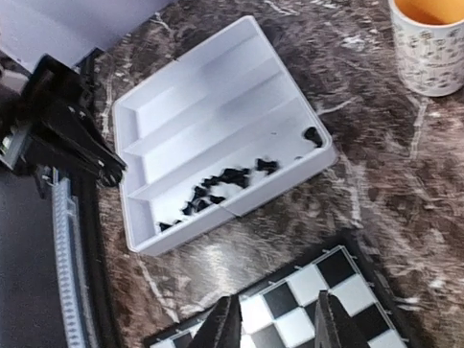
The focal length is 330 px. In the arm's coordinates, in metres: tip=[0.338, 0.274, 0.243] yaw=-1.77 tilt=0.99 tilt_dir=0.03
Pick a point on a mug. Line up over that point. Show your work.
Mug: at (433, 3)
Going straight down, the gripper lands at: (359, 306)
Gap right in the picture ≈ 0.131 m
Gap up in the picture ≈ 0.285 m
Picture right, in the arm's axes = (cos(yaw), sin(yaw)) = (cos(-1.77), sin(-1.77)) = (-0.198, -0.980)
Picture up, in the arm's axes = (-sin(yaw), cos(yaw)) = (0.980, -0.198)
Move = gap right × picture right + gap up × picture up = 0.131 × (-0.198, -0.980) + 0.285 × (0.980, -0.198) = (0.253, -0.185) m
New position = tip + move = (0.338, 0.274) + (0.253, -0.185) = (0.591, 0.089) m
Distance to move = √(0.253² + (-0.185)²) = 0.313 m
Lined up before moving (within 0.02 m)? 0.313 ≥ 0.02, so no
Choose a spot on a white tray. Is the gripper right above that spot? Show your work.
White tray: at (222, 108)
Going straight down, the gripper lands at: (359, 306)
Gap right in the picture ≈ -0.162 m
Gap up in the picture ≈ 0.264 m
Picture right, in the arm's axes = (cos(yaw), sin(yaw)) = (cos(-1.77), sin(-1.77)) = (-0.198, -0.980)
Picture up, in the arm's axes = (-sin(yaw), cos(yaw)) = (0.980, -0.198)
Move = gap right × picture right + gap up × picture up = -0.162 × (-0.198, -0.980) + 0.264 × (0.980, -0.198) = (0.291, 0.106) m
New position = tip + move = (0.338, 0.274) + (0.291, 0.106) = (0.629, 0.380) m
Distance to move = √(0.291² + 0.106²) = 0.310 m
Lined up (within 0.02 m)? 0.310 ≥ 0.02, so no
